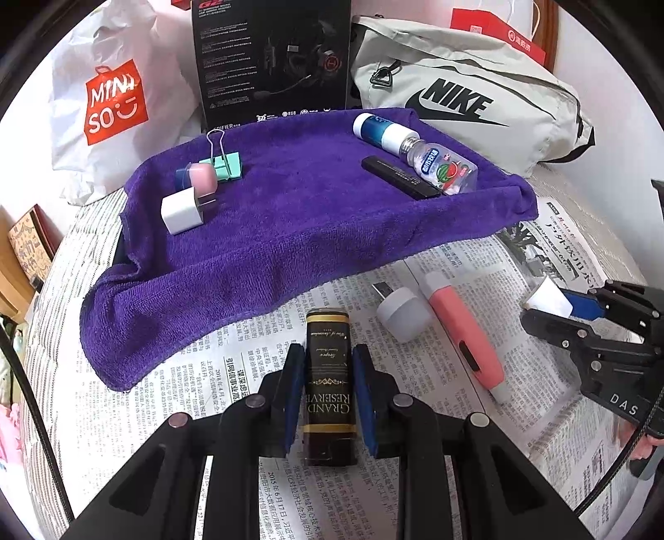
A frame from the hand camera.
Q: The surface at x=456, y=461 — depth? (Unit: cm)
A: 6 centimetres
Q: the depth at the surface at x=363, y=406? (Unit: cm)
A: 9 centimetres
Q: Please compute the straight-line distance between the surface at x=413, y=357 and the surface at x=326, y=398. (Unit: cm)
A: 5 centimetres
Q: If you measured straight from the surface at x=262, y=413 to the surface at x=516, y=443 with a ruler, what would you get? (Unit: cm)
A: 13 centimetres
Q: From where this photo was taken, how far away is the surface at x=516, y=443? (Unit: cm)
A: 9 centimetres
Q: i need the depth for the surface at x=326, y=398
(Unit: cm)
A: 11 centimetres
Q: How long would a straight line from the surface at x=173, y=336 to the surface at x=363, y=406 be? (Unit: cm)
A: 11 centimetres
